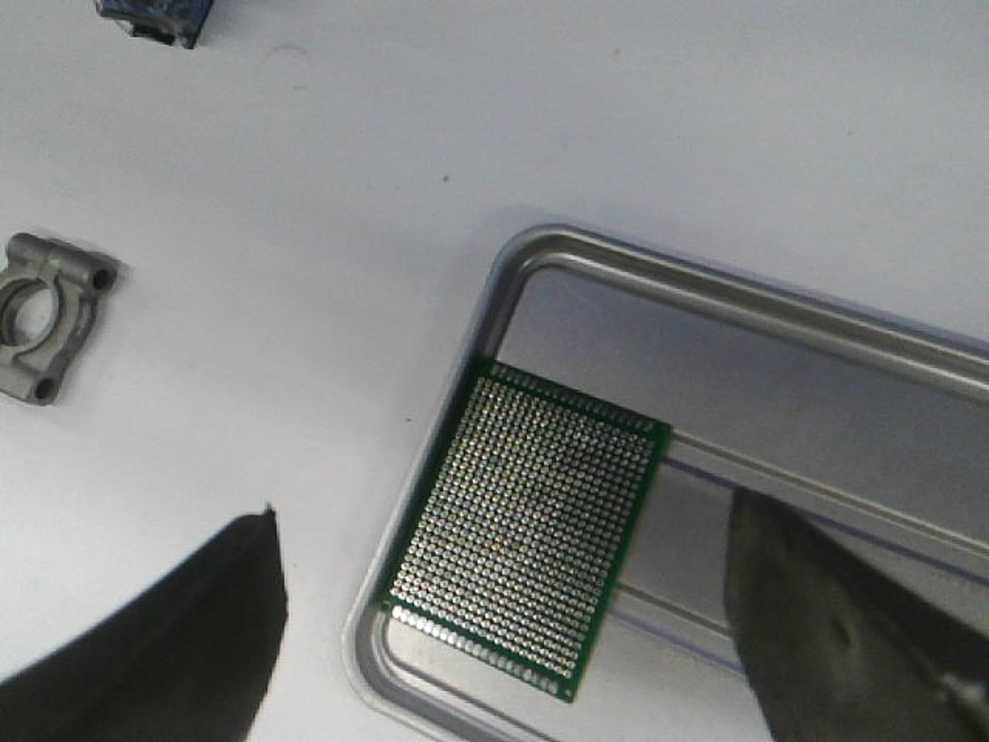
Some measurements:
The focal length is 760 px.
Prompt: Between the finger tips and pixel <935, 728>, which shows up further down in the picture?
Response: pixel <935, 728>

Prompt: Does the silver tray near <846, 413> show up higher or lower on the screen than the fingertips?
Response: higher

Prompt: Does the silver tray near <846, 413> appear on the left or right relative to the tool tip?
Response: right

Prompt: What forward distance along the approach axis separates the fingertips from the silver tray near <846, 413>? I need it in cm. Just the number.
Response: 9.6

